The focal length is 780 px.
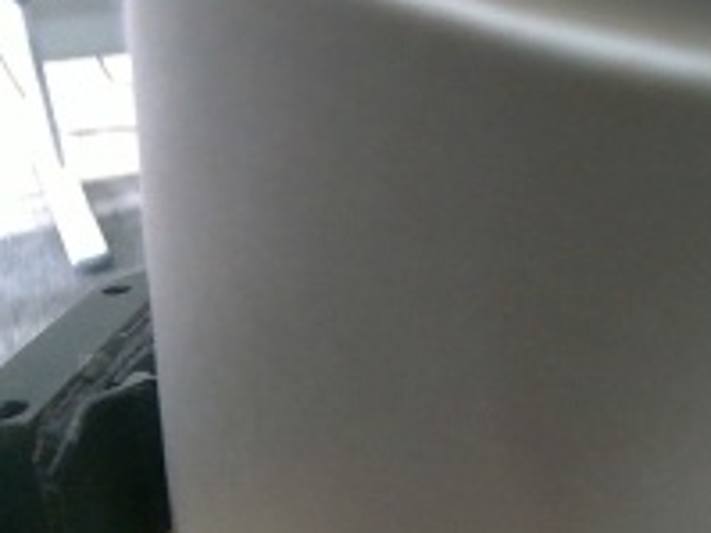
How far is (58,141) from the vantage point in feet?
5.621

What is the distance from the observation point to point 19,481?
0.238 feet

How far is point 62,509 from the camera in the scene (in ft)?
0.242

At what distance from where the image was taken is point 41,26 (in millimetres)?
1596

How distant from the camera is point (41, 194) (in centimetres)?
172.2

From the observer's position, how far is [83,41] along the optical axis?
166.5 cm

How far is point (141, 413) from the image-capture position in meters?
0.083

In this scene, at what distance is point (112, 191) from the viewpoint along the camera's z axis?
176.3 centimetres

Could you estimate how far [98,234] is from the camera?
1555mm
